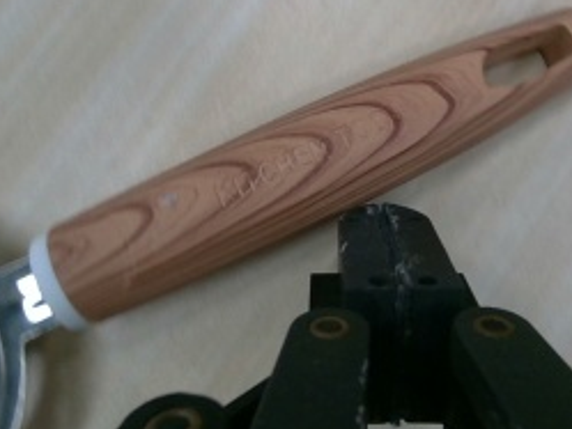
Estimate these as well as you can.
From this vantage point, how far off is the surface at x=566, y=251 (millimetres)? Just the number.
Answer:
114
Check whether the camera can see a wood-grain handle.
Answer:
yes
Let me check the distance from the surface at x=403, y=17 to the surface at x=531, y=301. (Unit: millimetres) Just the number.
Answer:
75
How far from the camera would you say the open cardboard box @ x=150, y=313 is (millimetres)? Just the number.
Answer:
not in the image
